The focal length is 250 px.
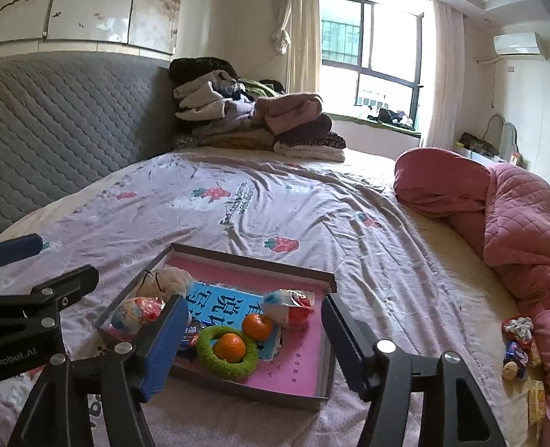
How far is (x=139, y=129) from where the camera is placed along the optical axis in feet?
3.332

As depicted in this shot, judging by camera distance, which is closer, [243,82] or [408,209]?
[408,209]

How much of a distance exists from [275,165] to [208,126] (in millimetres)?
594

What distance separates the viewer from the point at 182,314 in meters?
0.104

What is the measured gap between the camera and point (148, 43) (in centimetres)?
112.6

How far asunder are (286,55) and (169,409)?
9.610ft

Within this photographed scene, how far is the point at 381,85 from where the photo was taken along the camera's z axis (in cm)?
282.4

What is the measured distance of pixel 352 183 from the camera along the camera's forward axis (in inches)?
33.78

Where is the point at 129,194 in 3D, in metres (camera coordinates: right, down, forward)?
(-0.434, -0.091, 0.635)

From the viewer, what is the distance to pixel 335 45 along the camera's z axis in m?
2.659

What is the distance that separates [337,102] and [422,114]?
3.888 feet

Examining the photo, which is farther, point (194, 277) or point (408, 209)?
point (408, 209)

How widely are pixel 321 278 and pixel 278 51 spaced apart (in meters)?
2.686

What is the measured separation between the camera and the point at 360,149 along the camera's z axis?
8.799 feet

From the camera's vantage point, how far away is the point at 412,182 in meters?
0.761

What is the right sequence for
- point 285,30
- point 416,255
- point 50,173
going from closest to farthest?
point 416,255, point 50,173, point 285,30

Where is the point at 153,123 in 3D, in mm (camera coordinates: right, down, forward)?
(-636, -541, 1110)

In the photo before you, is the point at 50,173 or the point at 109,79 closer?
the point at 50,173

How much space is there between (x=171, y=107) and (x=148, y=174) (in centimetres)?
69.5

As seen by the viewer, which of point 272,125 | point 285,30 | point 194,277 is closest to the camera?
point 194,277

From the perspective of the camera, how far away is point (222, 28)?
2122mm

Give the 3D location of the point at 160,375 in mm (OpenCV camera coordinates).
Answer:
(-41, 55, 69)

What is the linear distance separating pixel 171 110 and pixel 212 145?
34.2 cm
